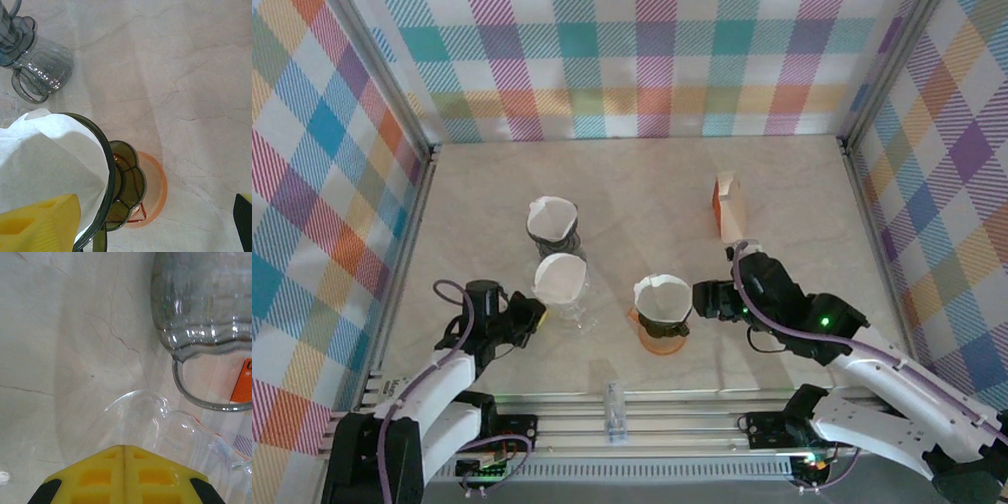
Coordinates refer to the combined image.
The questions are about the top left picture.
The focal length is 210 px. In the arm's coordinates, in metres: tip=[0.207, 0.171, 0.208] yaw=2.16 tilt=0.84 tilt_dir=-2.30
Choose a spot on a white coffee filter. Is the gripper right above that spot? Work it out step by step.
White coffee filter: pixel (35, 152)
Going straight down, the gripper lands at: (197, 202)
Offset right in the image ≈ -0.115 m
Offset up in the image ≈ 0.040 m
Image right, in the arm's axes = (cos(yaw), sin(yaw)) = (cos(2.16), sin(2.16)) = (-0.556, 0.831)
Image up, in the arm's axes = (-sin(yaw), cos(yaw)) = (-0.831, -0.556)
Move = offset right * image right + offset up * image up = -0.115 * (-0.556, 0.831) + 0.040 * (-0.831, -0.556) = (0.031, -0.118) m
Goal = tip + move = (0.207, 0.171) + (0.031, -0.118) = (0.238, 0.053) m
Distance to move = sqrt(0.031^2 + (-0.118)^2) = 0.122 m
Lined up (within 0.02 m)? 0.122 >= 0.02, so no
